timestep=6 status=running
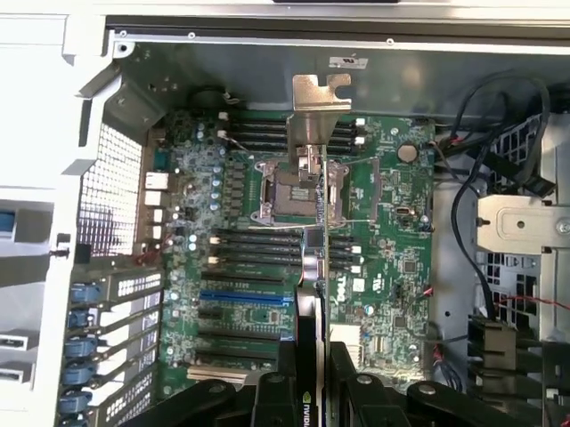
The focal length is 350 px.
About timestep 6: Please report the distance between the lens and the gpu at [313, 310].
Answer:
5.1 inches
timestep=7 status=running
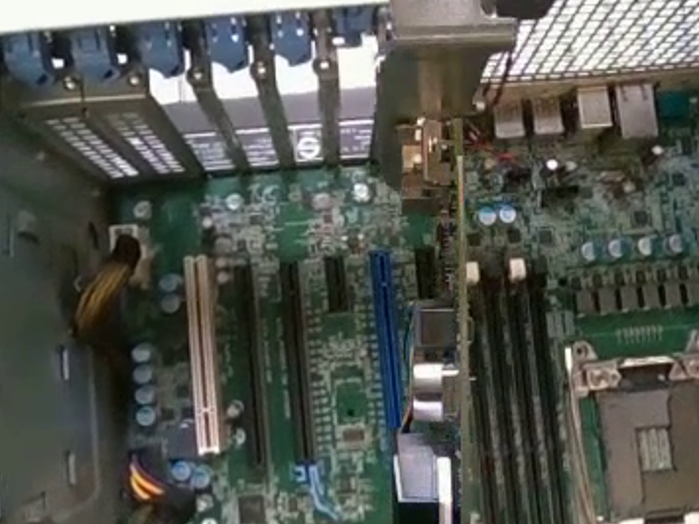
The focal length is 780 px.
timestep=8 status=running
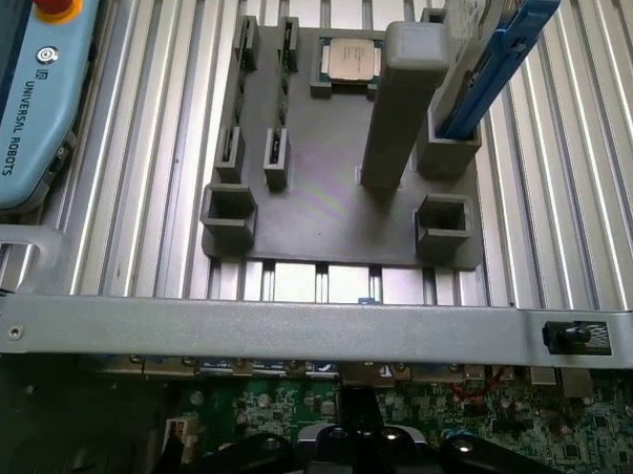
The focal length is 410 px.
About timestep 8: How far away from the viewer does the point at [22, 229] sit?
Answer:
6.7 inches
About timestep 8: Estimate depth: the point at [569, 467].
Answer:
9.4 inches
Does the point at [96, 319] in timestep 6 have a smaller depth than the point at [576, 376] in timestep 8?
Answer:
no
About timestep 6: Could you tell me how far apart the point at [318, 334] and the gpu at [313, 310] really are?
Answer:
0.3 inches
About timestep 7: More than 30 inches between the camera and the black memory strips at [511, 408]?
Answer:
no
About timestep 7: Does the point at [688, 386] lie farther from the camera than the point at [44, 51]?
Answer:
yes
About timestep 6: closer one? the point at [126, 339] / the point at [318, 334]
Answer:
the point at [318, 334]
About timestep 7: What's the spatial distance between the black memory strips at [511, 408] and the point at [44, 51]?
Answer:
9.3 inches
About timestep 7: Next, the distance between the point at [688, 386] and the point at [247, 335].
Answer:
7.9 inches
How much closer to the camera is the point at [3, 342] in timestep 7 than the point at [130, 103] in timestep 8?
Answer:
4.6 inches
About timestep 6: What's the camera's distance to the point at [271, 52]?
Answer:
10.3 inches
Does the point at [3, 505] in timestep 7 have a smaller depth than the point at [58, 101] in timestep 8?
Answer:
yes
